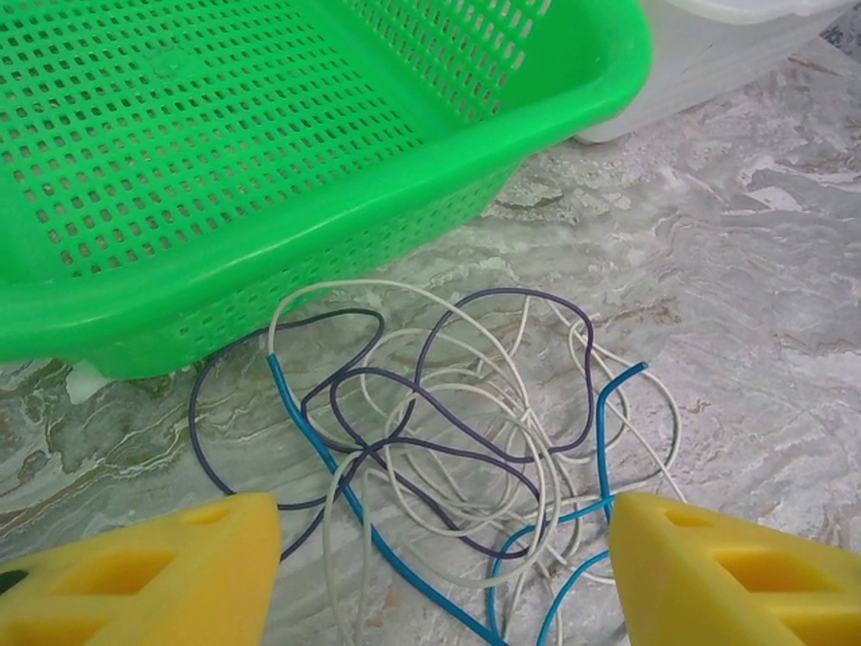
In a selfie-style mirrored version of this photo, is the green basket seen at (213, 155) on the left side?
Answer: no
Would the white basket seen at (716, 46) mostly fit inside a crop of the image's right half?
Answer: yes
